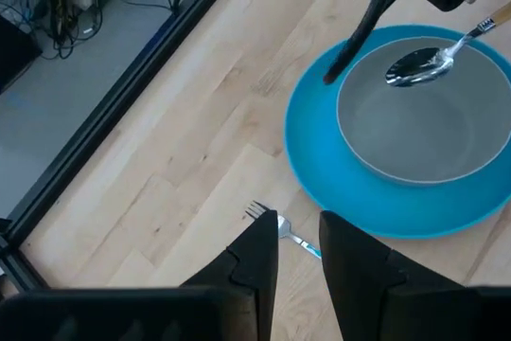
Q1. How far are the gripper fingertips from the small grey bowl at pixel <425, 116>? Report lengths in mm.
A1. 292

